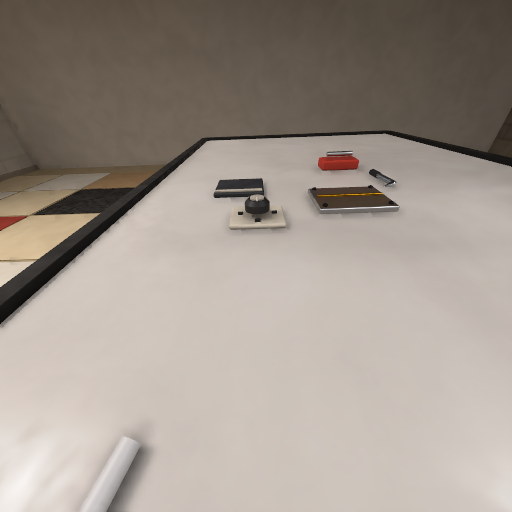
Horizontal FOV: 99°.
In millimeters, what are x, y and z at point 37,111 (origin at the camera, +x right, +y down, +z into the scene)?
(-4136, -2735, 4088)

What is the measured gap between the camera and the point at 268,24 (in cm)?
343.6

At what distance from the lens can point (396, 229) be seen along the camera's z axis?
0.427m

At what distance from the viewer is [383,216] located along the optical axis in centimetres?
47.4

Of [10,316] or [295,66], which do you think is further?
[295,66]

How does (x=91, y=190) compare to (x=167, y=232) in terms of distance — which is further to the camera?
(x=91, y=190)

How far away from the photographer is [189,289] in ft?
1.017

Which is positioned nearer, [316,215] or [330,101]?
[316,215]

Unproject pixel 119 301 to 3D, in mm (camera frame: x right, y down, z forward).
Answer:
(-187, 62, 296)

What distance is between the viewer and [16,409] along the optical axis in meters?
0.193

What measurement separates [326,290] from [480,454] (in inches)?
7.25

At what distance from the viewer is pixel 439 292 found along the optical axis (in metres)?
0.289

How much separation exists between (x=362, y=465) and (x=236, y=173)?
79.7 cm

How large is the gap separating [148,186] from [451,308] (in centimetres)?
74.9

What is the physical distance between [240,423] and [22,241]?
9.936ft

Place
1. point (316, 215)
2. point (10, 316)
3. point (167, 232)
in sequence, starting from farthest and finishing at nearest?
point (316, 215) > point (167, 232) > point (10, 316)

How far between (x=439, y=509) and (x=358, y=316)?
15.2 centimetres

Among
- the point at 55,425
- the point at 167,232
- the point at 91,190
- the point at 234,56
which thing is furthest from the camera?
the point at 234,56

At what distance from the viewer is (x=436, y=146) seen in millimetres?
1066

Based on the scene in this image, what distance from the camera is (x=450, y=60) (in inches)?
145.71

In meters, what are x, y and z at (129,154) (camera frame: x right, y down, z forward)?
(-2.657, -2.132, 4.536)

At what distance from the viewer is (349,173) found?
2.444ft

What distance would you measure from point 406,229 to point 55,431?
1.839ft
